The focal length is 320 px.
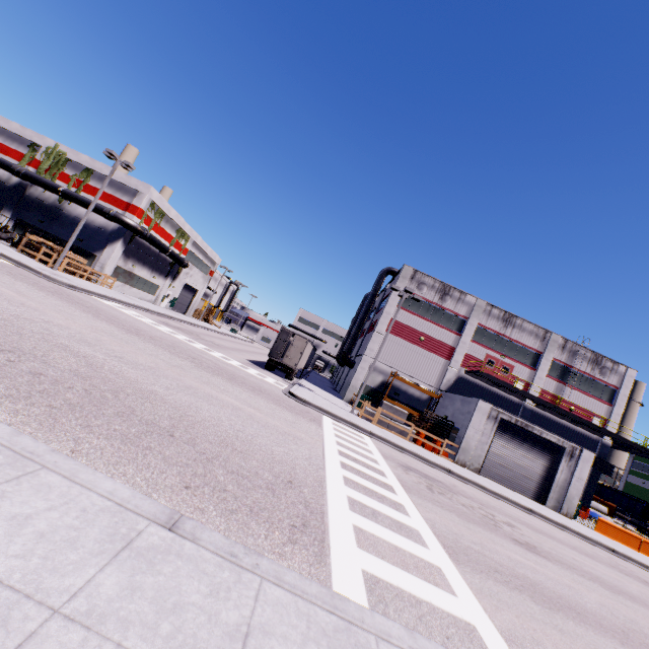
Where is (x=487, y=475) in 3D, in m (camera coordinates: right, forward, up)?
(11.68, 23.28, -10.80)

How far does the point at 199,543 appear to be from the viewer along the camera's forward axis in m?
3.43

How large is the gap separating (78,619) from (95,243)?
1473 inches

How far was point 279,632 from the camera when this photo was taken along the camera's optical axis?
2846 mm

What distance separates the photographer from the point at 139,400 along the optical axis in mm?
7461

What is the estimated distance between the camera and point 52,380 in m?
6.31

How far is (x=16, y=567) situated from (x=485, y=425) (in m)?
25.8

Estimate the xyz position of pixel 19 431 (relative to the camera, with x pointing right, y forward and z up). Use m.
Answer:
(-3.95, 4.21, -1.39)

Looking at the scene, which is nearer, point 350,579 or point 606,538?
point 350,579

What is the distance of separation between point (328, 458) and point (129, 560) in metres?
7.67

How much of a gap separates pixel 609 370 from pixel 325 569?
39323 millimetres

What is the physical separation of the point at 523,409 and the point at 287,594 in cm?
3452

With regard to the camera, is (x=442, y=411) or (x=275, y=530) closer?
(x=275, y=530)

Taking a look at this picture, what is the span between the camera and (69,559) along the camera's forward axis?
102 inches

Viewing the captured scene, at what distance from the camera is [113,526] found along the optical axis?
10.3 ft

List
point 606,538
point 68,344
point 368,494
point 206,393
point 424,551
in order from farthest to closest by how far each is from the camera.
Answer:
point 606,538 → point 206,393 → point 68,344 → point 368,494 → point 424,551

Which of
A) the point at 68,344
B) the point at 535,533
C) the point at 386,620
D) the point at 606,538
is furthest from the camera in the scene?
the point at 606,538

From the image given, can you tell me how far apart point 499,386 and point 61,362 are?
33.1 metres

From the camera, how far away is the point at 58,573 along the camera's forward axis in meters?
2.45

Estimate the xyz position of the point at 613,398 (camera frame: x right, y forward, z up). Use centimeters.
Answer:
(2830, 3183, -721)

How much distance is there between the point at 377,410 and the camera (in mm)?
23219

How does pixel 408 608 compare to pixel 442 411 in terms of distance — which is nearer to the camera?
pixel 408 608

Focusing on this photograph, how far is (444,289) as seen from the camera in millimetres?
32750
